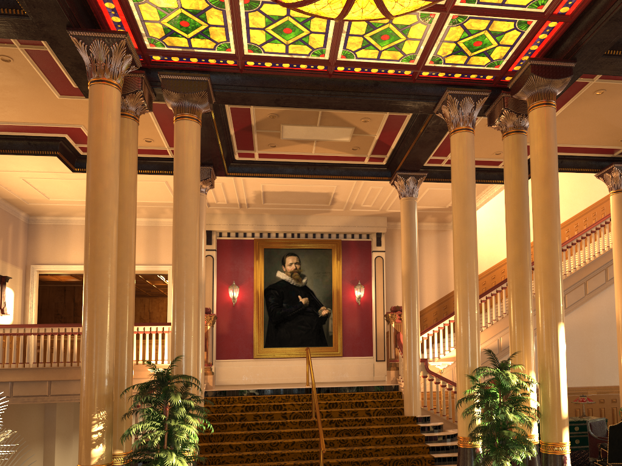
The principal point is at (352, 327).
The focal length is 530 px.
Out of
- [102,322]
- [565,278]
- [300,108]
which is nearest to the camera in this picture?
[102,322]

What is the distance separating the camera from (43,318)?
1662 centimetres

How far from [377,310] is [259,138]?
6939mm

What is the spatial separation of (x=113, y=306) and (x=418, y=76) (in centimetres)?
526

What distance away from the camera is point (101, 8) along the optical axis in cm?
616

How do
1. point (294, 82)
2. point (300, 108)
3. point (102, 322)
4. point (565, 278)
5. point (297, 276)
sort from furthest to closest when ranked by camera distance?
point (297, 276)
point (565, 278)
point (300, 108)
point (294, 82)
point (102, 322)

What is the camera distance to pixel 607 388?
1265cm

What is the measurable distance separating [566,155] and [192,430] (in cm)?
920

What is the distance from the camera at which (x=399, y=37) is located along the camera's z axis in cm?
684

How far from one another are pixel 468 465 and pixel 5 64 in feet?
27.9

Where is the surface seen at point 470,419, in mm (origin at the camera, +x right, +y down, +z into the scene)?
(1666, 1296, 7384)

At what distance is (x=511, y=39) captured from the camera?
6.93m

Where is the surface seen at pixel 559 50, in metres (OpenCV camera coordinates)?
(2.72, -3.71, 7.08)

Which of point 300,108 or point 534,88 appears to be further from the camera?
point 300,108

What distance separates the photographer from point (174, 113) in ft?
23.6

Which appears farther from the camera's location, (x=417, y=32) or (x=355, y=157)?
(x=355, y=157)

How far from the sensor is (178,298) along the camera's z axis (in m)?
6.94

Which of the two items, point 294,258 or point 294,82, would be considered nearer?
point 294,82

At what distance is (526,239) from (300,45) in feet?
13.6

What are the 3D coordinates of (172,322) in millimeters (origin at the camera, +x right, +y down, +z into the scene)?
(-2371, -59, 6962)

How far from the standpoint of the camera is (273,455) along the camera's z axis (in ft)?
30.0

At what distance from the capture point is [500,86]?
315 inches

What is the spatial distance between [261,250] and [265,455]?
7.61 metres
